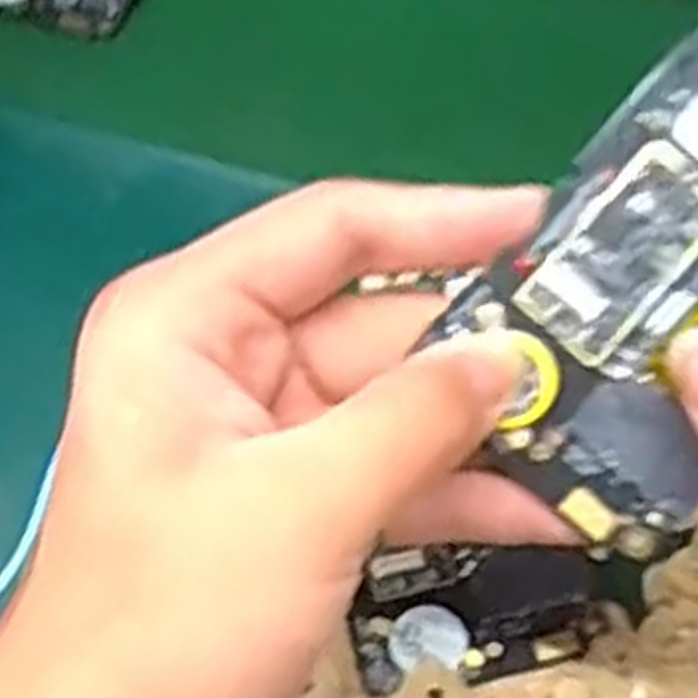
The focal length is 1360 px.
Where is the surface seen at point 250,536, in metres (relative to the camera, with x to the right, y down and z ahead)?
(-0.018, 0.033, 0.241)

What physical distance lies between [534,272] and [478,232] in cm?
1.5

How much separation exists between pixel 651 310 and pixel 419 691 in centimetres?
12.0

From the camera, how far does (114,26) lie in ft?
1.589

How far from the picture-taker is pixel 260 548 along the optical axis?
241 mm

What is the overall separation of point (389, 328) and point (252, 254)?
1.43 inches

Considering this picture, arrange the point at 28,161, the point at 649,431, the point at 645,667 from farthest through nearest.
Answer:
the point at 28,161, the point at 645,667, the point at 649,431

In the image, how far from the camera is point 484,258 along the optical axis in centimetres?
28.7

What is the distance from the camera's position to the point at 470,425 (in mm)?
266

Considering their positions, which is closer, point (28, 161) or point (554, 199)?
point (554, 199)

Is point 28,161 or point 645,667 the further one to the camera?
point 28,161

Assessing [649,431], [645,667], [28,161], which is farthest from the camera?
[28,161]

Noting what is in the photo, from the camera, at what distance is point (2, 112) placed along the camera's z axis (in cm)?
45.4

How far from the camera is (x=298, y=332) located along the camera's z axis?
282 mm

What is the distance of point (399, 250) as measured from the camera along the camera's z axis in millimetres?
281

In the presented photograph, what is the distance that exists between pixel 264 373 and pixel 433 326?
0.124 feet

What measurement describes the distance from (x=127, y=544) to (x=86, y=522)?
0.012m

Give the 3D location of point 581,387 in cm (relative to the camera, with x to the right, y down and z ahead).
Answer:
(4.9, 0.8, 28.5)

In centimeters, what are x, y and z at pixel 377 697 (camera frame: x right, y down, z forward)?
(0.7, 8.9, 34.6)

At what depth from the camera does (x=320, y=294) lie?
27.9 centimetres

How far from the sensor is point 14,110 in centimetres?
45.6
